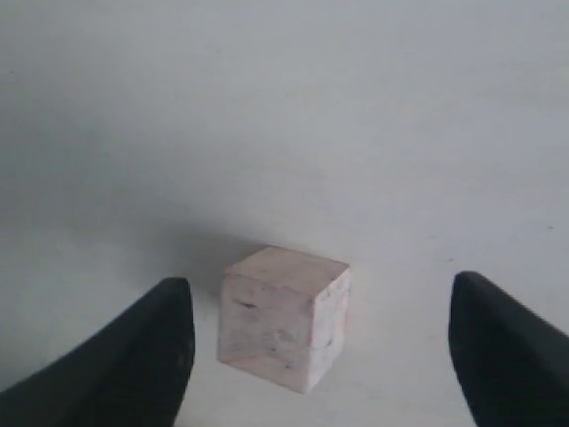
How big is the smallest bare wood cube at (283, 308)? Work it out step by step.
Physical size ≈ 5.2 cm
Opposite edges: (270, 380), (295, 251)
Apparent size = √((295 − 270)² + (380 − 251)²) = 131 px
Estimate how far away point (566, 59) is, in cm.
16.2
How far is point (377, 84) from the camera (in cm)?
18.9
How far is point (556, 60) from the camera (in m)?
0.163
